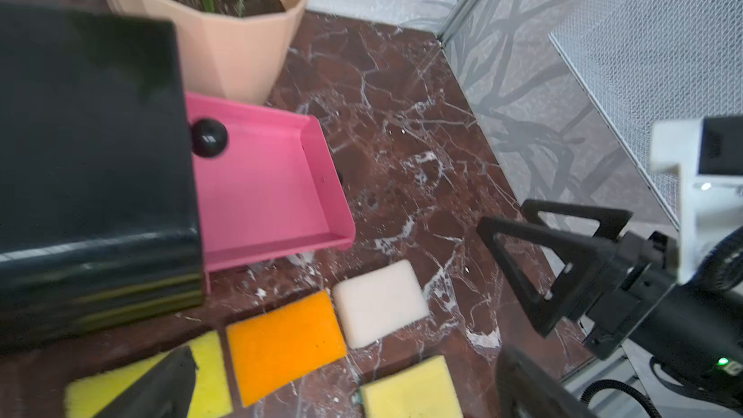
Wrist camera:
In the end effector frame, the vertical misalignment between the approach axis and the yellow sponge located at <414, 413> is 26.9 cm down.
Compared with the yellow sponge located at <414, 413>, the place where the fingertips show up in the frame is higher.
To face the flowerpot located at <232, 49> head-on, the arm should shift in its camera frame up.
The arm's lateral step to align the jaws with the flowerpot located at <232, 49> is 10.1 cm to the left.
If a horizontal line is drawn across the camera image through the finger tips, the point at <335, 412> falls below it.
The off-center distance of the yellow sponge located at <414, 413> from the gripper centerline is 8.0 cm to the right.
